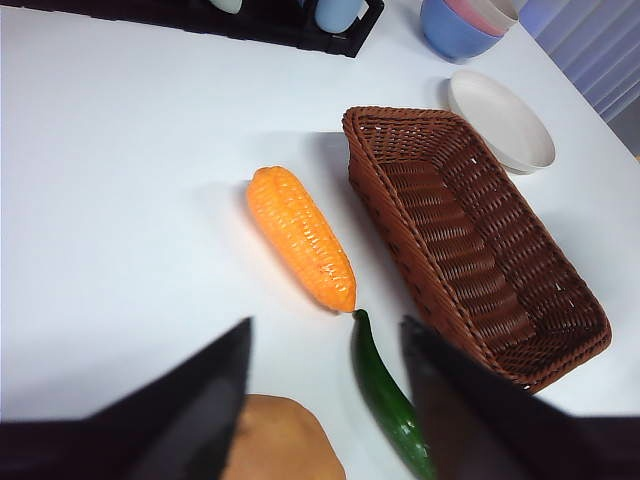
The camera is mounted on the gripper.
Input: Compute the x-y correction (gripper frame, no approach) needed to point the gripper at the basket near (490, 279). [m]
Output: Shift 0.165 metres to the right and 0.126 metres down.
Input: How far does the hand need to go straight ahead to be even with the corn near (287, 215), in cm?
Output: The corn near (287, 215) is 22.2 centimetres ahead.
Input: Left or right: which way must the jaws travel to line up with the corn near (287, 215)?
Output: I'm going with left.
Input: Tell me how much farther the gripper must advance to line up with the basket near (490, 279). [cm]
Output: I'd say 30.3 centimetres.
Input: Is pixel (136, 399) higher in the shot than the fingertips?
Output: No.
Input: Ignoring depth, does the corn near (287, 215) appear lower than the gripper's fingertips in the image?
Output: No.
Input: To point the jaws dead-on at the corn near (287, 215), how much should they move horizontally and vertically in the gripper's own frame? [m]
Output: The sideways and vertical offset from the gripper's axis to the corn near (287, 215) is 0.031 metres to the left and 0.033 metres down.
